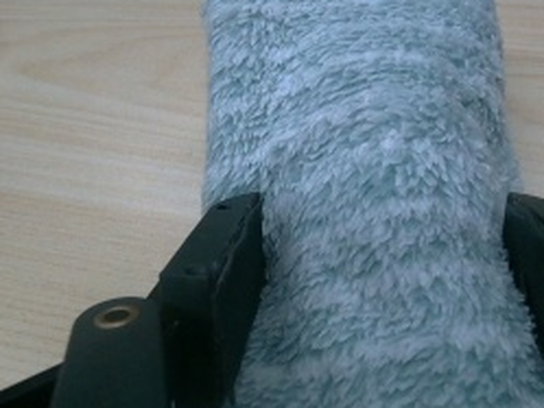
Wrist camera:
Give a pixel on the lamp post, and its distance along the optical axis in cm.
I don't see a lamp post.
